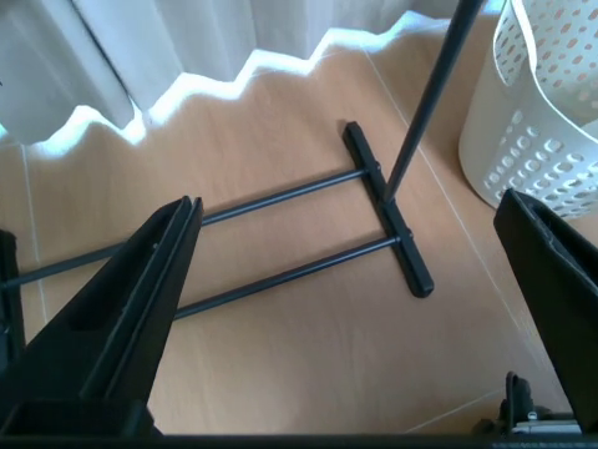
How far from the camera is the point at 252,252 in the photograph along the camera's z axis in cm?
79.9

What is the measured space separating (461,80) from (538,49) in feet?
0.63

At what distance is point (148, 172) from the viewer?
0.87m

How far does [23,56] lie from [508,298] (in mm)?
954

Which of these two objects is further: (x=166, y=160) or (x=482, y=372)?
(x=166, y=160)

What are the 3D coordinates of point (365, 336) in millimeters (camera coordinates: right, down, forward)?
(121, 201, 733)

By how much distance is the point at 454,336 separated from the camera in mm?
728

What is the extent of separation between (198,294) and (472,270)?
525 mm

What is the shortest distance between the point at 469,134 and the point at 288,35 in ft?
1.43

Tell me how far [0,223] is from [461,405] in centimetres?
93.7

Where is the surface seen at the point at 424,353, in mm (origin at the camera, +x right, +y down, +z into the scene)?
(224, 230, 719)

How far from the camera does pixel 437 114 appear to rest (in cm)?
91.2

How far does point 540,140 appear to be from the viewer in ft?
1.90

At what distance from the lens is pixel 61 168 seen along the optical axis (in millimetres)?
875

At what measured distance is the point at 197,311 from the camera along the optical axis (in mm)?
754

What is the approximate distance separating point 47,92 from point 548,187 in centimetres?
90.8

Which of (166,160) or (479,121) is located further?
(166,160)

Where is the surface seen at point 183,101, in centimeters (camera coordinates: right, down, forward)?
(-26.1, -28.0, 93.8)

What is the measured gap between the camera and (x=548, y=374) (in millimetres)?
698

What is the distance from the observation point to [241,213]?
2.719 feet

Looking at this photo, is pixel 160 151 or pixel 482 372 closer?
pixel 482 372
